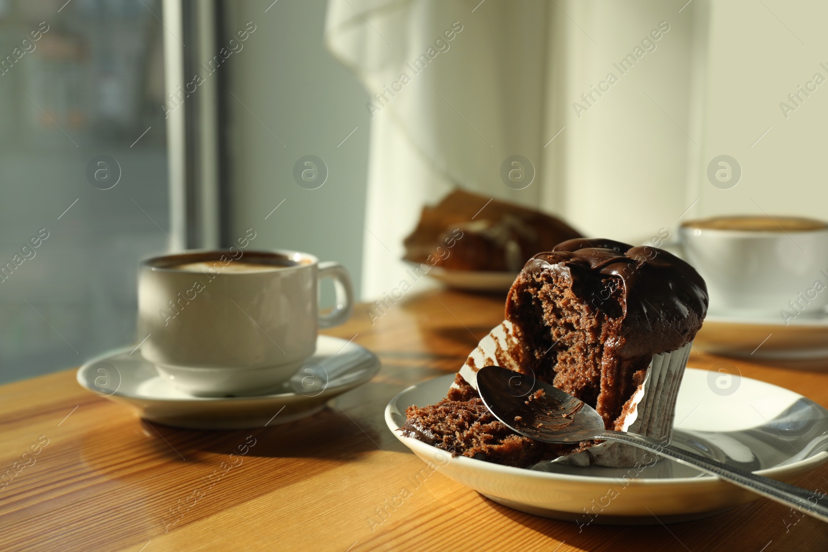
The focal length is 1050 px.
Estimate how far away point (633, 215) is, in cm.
104.1
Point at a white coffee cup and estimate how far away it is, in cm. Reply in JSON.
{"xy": [234, 316], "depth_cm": 41.8}
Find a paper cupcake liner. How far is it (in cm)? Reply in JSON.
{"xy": [637, 411], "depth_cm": 36.3}
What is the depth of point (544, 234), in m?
0.747
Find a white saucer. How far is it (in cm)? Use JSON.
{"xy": [231, 409], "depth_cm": 40.4}
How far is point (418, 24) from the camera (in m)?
1.015
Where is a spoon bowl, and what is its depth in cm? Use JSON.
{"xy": [536, 407], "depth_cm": 37.3}
